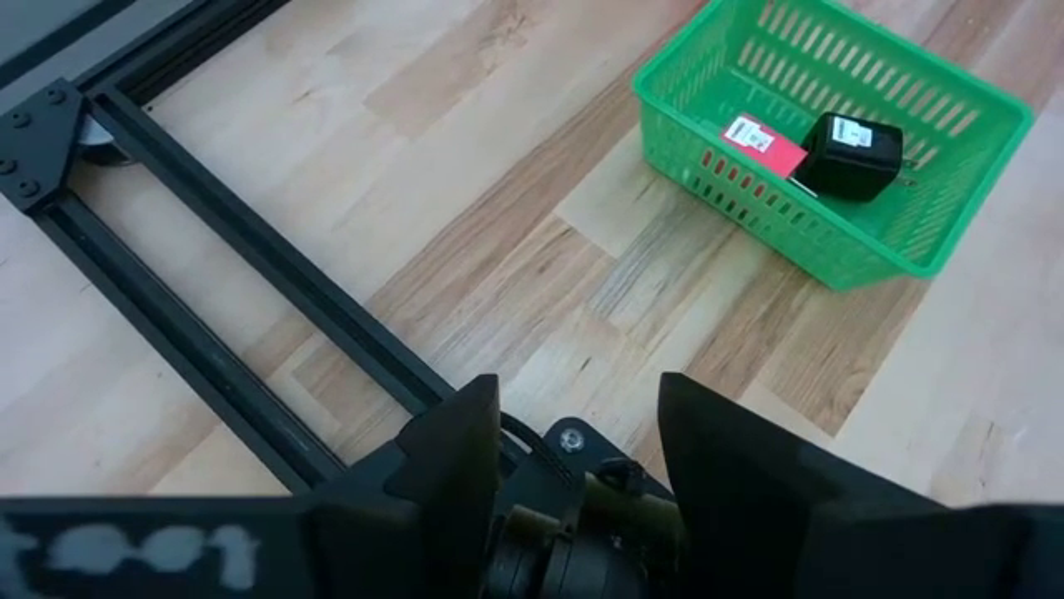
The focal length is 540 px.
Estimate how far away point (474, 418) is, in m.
0.083
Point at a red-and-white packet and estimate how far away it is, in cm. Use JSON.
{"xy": [765, 142], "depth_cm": 26.2}
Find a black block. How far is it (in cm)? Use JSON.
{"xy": [853, 153], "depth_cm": 26.2}
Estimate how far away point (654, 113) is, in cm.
25.1
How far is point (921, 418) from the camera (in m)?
0.251
